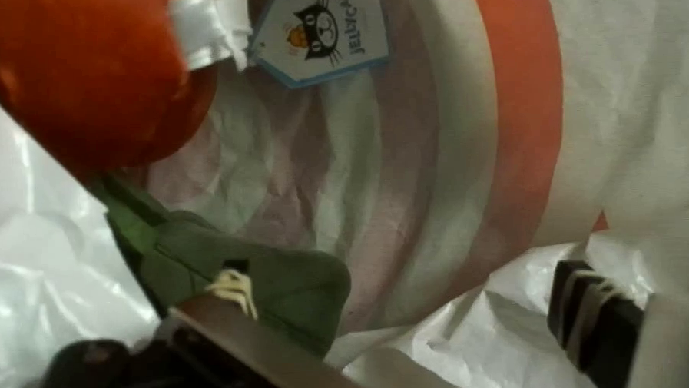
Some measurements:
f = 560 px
How far is the plushie located at 79,59 from where the picture was taken?
Close to 137 millimeters.
In this picture, how far from the camera is pixel 343,4?
It's 201 millimeters away.
Tell me which of pixel 254,329 and pixel 355,104 is more distant from the lens.
pixel 355,104
Work out how far pixel 127,354 is from the camera's viewpoint.
Estimated at 99 millimeters.
So how far away from us is pixel 291,103 in this picture?
Pixel 291,103 sits about 214 millimeters away.
